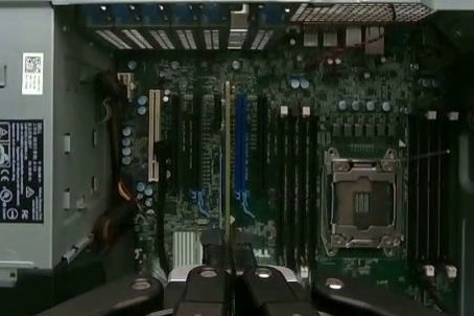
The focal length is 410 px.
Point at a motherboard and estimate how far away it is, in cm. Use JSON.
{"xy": [310, 150], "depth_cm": 39.2}
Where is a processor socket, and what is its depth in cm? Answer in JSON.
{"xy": [361, 204], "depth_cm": 38.9}
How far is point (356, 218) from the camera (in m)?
0.39
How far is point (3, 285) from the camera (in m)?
0.25
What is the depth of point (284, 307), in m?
0.09
